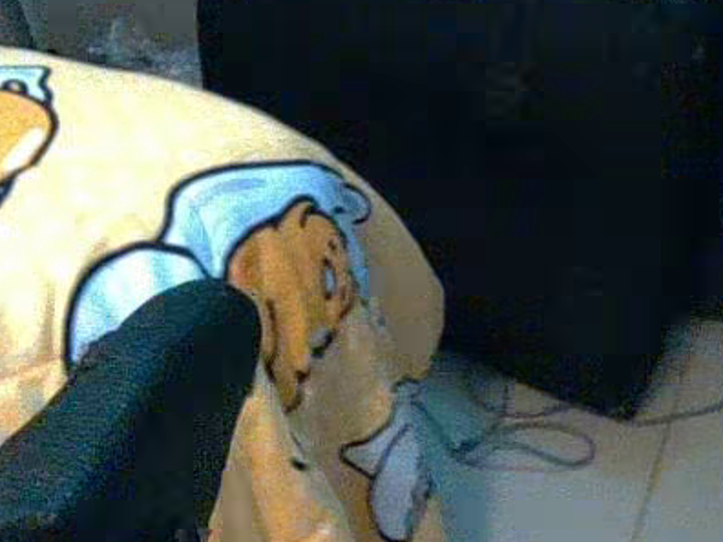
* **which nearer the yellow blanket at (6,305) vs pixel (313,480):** The yellow blanket at (6,305).
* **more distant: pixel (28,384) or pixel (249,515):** Pixel (249,515).
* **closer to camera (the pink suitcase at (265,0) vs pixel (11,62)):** No pink suitcase visible.
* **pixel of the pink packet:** Pink packet not visible.
